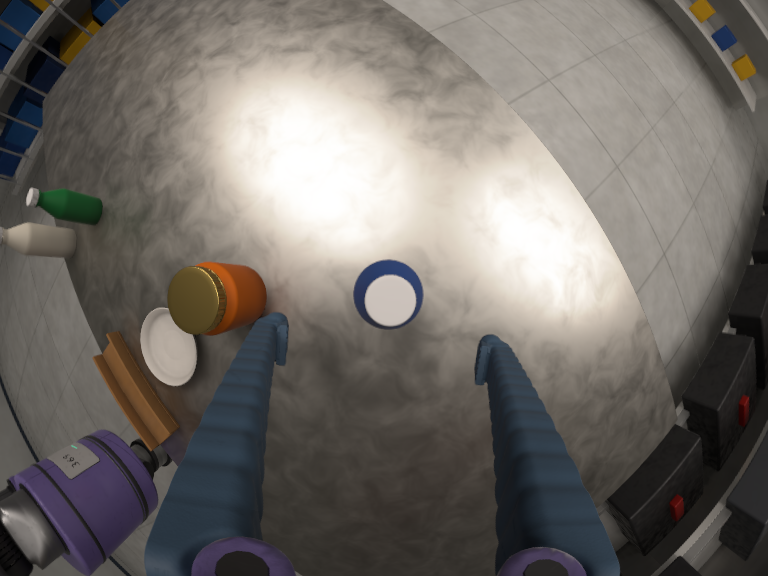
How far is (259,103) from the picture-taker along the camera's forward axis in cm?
40.7

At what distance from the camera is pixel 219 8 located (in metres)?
0.398

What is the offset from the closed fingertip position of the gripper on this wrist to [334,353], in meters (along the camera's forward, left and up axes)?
(0.119, 0.069, -0.033)

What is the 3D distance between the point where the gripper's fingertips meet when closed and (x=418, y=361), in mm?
137

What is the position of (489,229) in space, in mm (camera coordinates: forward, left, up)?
(412, -153, 85)

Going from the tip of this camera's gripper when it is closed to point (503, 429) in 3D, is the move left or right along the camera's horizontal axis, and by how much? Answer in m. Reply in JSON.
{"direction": "right", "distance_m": 0.055}

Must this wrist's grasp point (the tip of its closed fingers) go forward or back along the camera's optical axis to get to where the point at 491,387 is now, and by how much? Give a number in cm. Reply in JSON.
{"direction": "back", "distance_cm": 9.1}

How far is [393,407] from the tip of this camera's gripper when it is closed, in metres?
0.169

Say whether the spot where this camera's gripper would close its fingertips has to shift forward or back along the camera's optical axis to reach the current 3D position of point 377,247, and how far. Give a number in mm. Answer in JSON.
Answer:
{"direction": "forward", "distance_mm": 116}

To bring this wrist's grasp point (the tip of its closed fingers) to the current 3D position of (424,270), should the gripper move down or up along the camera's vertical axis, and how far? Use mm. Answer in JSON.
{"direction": "up", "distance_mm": 84}

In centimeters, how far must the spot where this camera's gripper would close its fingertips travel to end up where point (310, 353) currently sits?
16.2

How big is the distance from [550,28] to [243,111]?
2.015 m

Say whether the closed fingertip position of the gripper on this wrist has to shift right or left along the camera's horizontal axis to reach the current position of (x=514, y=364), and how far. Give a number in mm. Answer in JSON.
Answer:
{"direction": "right", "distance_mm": 98}

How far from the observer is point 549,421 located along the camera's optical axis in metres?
0.107

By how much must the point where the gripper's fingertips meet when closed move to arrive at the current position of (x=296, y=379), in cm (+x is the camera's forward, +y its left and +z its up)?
(12.0, 12.8, -7.6)

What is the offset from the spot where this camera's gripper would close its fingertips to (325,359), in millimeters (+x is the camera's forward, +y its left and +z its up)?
(120, 83, -43)

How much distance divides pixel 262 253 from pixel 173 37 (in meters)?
0.624

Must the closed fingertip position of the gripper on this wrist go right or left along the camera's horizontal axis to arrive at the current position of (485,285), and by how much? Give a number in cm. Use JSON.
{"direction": "right", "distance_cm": 14.7}

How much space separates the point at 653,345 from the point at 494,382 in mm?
515

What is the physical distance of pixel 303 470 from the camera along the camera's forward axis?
1.382 ft
